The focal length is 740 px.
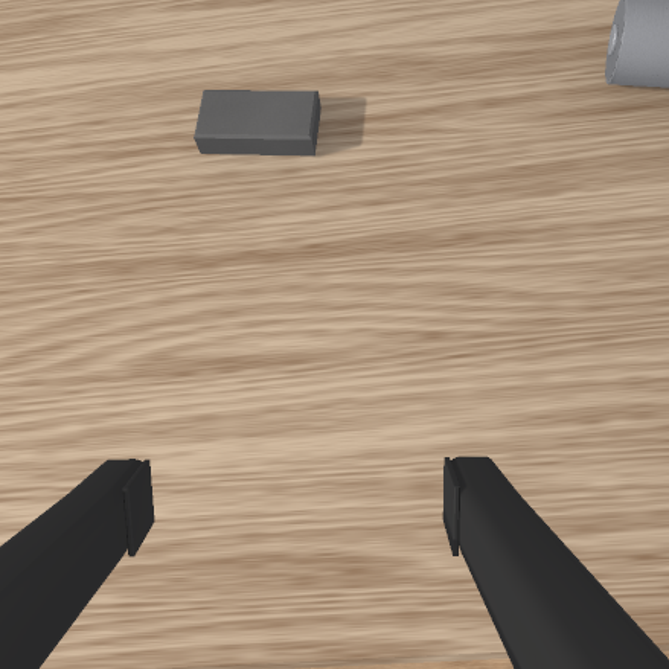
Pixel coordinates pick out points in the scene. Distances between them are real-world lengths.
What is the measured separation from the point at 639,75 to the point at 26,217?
25.4 centimetres

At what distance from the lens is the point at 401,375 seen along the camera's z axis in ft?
0.877

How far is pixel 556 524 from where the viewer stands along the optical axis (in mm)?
242

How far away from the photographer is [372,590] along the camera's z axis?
0.239 meters

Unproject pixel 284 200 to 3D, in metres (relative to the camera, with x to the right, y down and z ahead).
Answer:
(-0.021, -0.055, 0.302)

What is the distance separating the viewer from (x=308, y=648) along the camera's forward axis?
23.4 cm

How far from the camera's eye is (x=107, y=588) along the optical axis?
248 millimetres

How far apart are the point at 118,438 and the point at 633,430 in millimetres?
182

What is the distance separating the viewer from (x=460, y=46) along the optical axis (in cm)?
32.4

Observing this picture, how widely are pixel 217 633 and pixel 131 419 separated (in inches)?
3.24

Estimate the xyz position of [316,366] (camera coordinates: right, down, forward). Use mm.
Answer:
(-7, 12, 272)

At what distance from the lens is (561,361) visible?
26.3 cm

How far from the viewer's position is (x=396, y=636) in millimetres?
233
